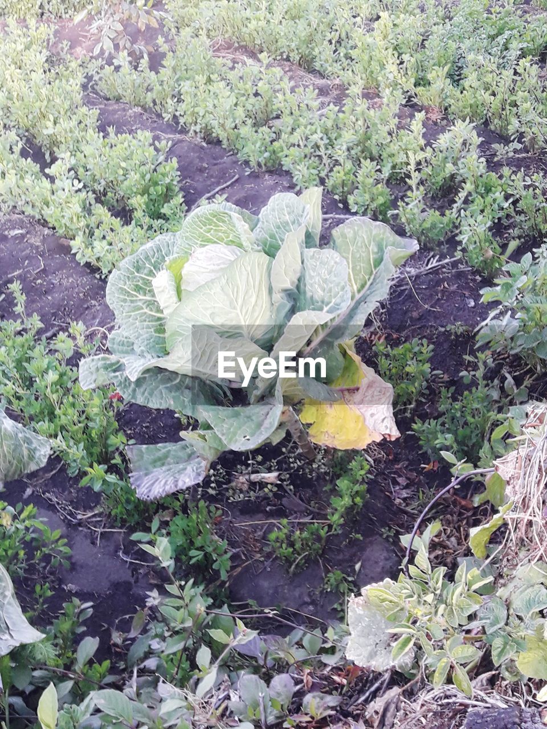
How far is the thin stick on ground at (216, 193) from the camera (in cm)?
345.7
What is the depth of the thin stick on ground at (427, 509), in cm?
165.8
